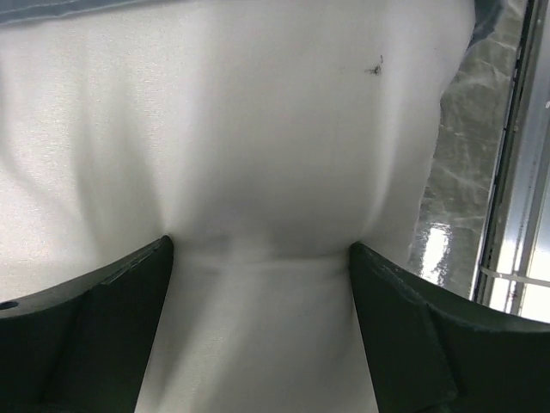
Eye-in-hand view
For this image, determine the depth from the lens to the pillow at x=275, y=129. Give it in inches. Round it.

roughly 6 in

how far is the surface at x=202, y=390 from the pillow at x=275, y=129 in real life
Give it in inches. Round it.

roughly 5 in

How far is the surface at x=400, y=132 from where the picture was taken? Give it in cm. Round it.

roughly 15 cm

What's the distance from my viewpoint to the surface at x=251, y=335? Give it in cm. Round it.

roughly 15 cm

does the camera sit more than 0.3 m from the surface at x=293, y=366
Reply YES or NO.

NO

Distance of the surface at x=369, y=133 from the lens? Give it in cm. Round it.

roughly 14 cm

